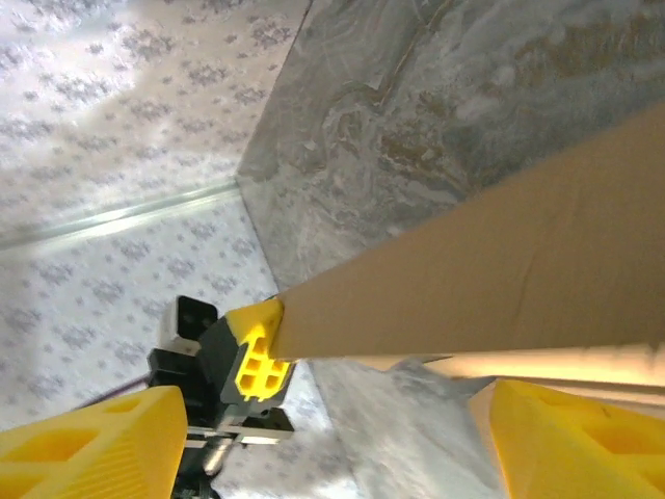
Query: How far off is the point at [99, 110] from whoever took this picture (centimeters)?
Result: 45.2
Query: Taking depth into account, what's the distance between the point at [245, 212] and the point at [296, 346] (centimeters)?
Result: 65.2
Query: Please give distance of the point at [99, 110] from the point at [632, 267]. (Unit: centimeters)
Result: 51.6
